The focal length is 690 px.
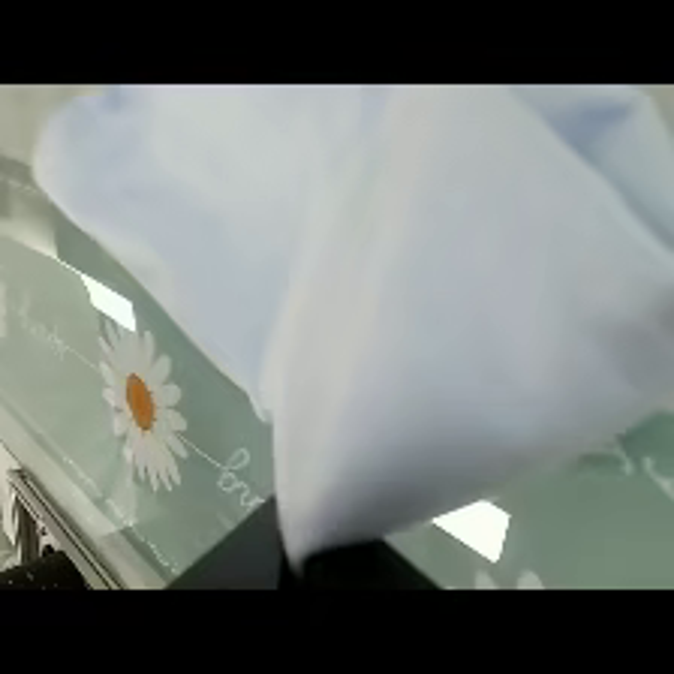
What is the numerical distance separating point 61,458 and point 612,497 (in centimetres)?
51.5

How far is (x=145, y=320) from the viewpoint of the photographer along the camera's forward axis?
0.45 meters

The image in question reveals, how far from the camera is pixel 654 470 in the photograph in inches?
8.31

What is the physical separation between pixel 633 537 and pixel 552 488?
0.098 feet

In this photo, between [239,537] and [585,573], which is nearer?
[239,537]

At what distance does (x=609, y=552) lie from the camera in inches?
9.00

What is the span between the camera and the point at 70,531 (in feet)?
2.03

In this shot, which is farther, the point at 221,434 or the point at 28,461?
the point at 28,461

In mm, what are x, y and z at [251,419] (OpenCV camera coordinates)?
(-23, 25, 378)

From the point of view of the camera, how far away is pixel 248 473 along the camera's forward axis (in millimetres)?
393

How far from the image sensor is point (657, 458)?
0.688 feet

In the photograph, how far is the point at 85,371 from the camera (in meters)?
0.55

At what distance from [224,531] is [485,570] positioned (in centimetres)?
20.0

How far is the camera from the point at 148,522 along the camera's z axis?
1.709ft

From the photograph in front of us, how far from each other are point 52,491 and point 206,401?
0.33m

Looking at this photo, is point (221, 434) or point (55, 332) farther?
point (55, 332)

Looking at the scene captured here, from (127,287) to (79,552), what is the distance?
0.27 metres

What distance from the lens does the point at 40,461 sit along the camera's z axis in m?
0.68

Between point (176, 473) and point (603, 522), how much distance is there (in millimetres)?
302

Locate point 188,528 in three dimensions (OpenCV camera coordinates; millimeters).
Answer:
(-72, 105, 472)

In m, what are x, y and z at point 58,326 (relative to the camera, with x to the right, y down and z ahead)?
(-0.196, -0.040, 0.577)

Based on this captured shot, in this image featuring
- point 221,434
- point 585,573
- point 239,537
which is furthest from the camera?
point 221,434

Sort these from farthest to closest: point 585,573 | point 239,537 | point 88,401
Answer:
point 88,401, point 585,573, point 239,537
